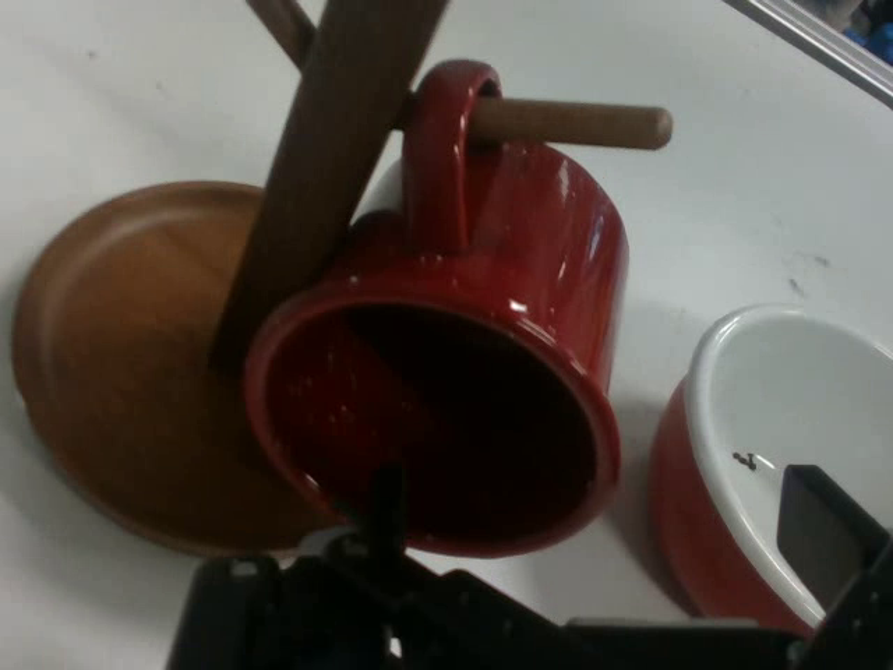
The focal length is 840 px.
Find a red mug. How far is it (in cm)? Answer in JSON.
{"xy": [448, 352], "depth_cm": 28.9}
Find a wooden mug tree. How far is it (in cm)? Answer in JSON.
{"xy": [119, 328], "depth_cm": 29.2}
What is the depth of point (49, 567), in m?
0.25
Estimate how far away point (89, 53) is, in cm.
37.6
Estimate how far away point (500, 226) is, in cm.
21.4
